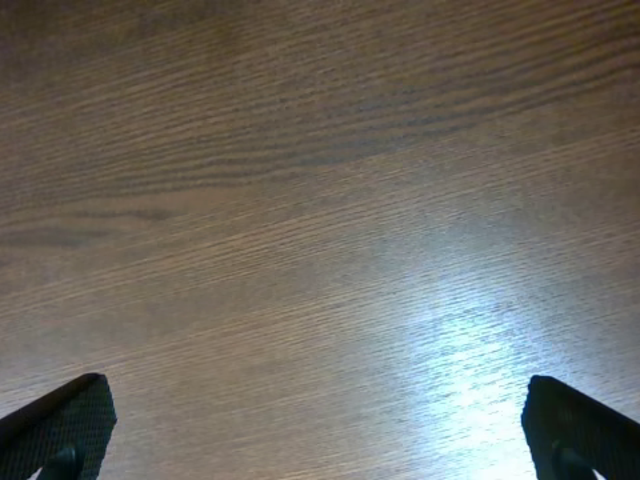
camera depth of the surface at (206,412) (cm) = 26.4
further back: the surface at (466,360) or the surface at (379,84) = surface at (466,360)
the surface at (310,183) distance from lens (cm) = 22.8
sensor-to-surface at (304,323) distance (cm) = 25.0
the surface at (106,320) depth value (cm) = 24.6
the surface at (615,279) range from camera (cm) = 25.0
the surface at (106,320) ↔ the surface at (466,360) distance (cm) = 21.3
